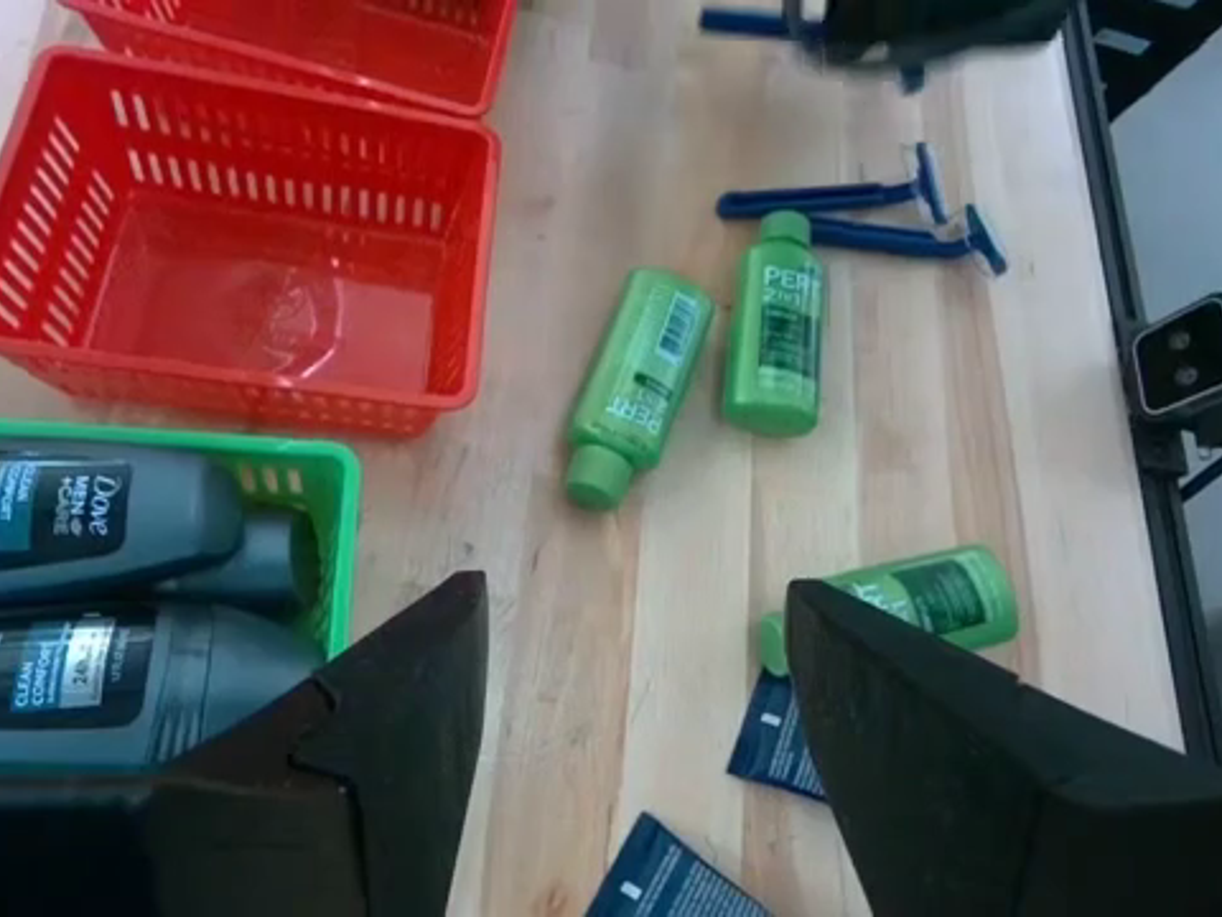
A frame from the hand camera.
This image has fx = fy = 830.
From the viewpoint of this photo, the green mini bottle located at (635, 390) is 11.9 inches away.
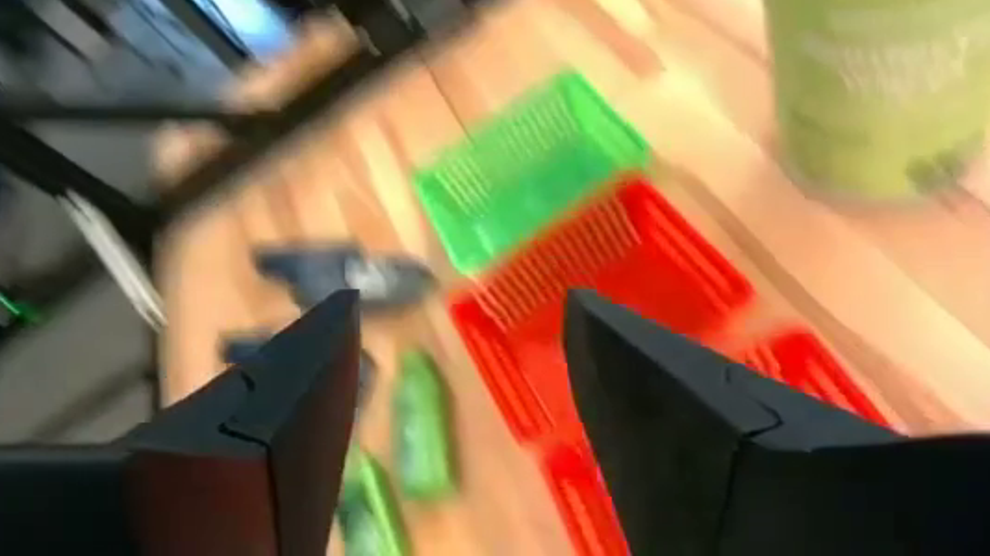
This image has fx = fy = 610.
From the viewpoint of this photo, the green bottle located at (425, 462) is 15.4 inches away.
